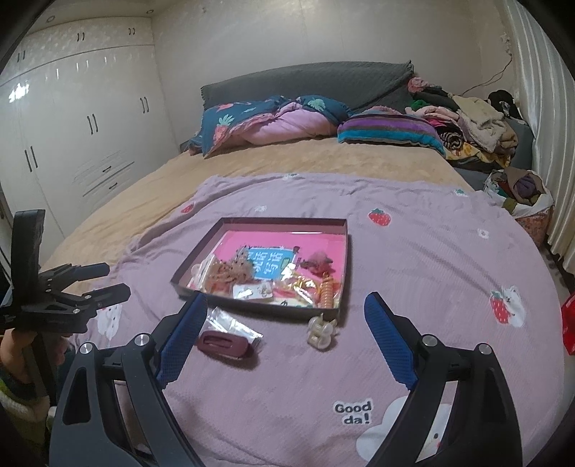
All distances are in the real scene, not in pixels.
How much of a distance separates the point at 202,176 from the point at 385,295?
985 mm

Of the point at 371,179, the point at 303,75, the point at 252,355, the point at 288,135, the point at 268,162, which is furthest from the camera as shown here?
the point at 303,75

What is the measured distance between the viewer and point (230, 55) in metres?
1.738

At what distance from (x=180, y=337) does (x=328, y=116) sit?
138.2cm

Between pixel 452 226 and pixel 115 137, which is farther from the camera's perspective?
pixel 115 137

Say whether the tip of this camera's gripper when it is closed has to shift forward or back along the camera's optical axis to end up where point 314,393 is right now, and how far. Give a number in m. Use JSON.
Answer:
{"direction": "forward", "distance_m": 0.087}

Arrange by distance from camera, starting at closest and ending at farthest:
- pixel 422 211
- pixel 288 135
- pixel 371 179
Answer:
pixel 422 211
pixel 371 179
pixel 288 135

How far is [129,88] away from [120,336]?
2.777 m

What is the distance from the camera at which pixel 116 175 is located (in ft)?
5.942

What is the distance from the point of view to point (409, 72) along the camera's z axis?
132.3 centimetres

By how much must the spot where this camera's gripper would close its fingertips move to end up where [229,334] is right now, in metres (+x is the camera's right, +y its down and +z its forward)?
(-0.076, 0.096, 0.141)

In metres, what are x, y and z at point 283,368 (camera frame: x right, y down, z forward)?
(-0.003, 0.174, 0.252)

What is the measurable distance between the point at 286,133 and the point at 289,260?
1072 mm

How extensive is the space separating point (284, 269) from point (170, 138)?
2.927 m

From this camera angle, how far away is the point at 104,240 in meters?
0.642

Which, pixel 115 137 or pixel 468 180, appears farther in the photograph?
pixel 115 137

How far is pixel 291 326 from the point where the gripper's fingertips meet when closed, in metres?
0.199

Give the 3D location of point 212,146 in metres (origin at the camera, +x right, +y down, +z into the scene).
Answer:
(-0.481, -0.593, 1.322)

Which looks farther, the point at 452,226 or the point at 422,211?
the point at 422,211

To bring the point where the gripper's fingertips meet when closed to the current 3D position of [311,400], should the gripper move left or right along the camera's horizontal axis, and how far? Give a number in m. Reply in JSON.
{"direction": "right", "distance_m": 0.029}

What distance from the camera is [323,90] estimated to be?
1.654 meters

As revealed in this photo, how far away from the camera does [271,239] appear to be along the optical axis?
489 millimetres

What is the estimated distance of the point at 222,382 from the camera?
0.240 metres

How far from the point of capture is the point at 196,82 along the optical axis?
2000 mm

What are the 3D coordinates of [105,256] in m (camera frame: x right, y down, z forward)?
(-0.593, 0.067, 0.545)

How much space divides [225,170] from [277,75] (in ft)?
4.648

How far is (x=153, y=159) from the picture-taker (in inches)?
89.64
